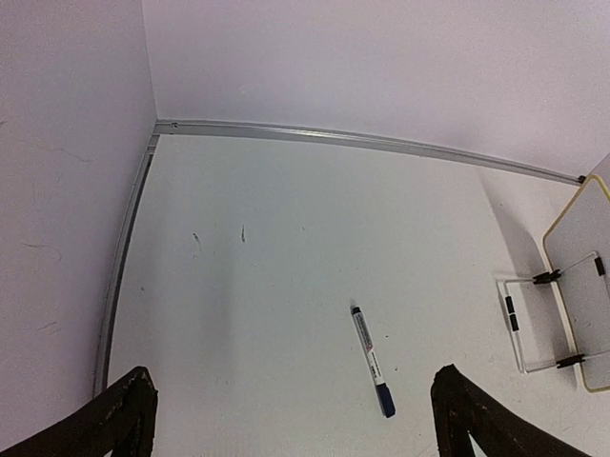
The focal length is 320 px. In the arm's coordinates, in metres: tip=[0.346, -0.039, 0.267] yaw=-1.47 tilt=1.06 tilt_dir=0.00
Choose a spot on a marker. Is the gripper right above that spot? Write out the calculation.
Marker: at (371, 360)
Where the gripper would land: (254, 410)
Error right in the image ~ 0.135 m
Error up in the image ~ 0.060 m
Image right, in the arm's axes = (cos(yaw), sin(yaw)) = (cos(-1.47), sin(-1.47)) = (0.101, -0.995)
Image up, in the arm's axes = (-sin(yaw), cos(yaw)) = (0.995, 0.101)
Move = error right * image right + error up * image up = 0.135 * (0.101, -0.995) + 0.060 * (0.995, 0.101) = (0.073, -0.128) m
New position = tip + move = (0.346, -0.039) + (0.073, -0.128) = (0.419, -0.167) m
Distance to move = sqrt(0.073**2 + (-0.128)**2) = 0.147 m
Lined up (within 0.02 m)? 0.147 >= 0.02, so no
